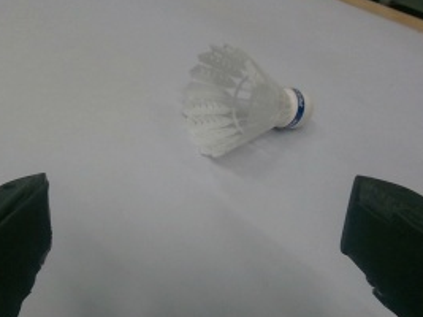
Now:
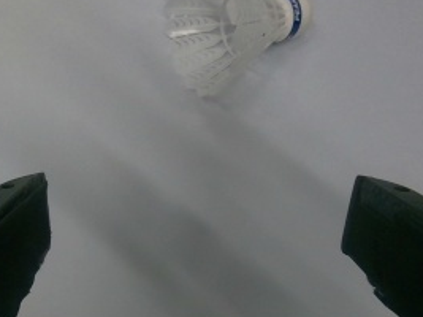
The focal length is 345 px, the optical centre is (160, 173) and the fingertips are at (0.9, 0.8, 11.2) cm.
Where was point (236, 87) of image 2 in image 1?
[248, 160]
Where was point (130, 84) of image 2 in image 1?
[148, 145]
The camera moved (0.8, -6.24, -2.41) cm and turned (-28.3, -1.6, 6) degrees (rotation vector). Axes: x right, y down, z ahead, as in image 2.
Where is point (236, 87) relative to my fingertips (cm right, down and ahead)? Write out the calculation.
Same point in image 1: (248, 160)
Lens distortion: small
Without the rotation = (248, 160) rotated by (28.3, 1.6, -6) degrees = (262, -43)
Disparity in y = -43 − 87 = -130 px
Pixels from centre = -43 − 173 = -216 px
Depth = (focal length × move down − pixels from centre × move ahead) ÷ disparity = (345 × (-6.24) − (-216) × (-2.41)) ÷ (-130) = (-2152.8 − 520.56) ÷ (-130) = -2673.36 ÷ (-130) = 20.6 cm
Right of the camera = (x − centre x) × depth ÷ focal length = (236 − 160) × 20.6 ÷ 345 = 4.5 cm
Down from the camera = (y − centre y) × depth ÷ focal length = (87 − 173) × 20.6 ÷ 345 = -5.1 cm
From the fingertips = (right, down, depth) − fingertips = (4.5, -5.1, 20.6) − (0.9, 0.8, 11.2) = (3.6, -5.9, 9.4) cm
Between the fingers? no
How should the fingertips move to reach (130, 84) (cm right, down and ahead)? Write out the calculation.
Same point in image 1: (148, 145)
Lens distortion: small
Without the rotation = (148, 145) rotated by (28.3, 1.6, -6) degrees = (143, -49)
Disparity in y = -49 − 84 = -133 px
Pixels from centre = -49 − 173 = -222 px
Depth = (focal length × move down − pixels from centre × move ahead) ÷ disparity = (345 × (-6.24) − (-222) × (-2.41)) ÷ (-133) = (-2152.8 − 535.02) ÷ (-133) = -2687.82 ÷ (-133) = 20.2 cm
Right of the camera = (x − centre x) × depth ÷ focal length = (130 − 160) × 20.2 ÷ 345 = -1.8 cm
Down from the camera = (y − centre y) × depth ÷ focal length = (84 − 173) × 20.2 ÷ 345 = -5.2 cm
From the fingertips = (right, down, depth) − fingertips = (-1.8, -5.2, 20.2) − (0.9, 0.8, 11.2) = (-2.7, -6.0, 9.0) cm
Between the fingers? no
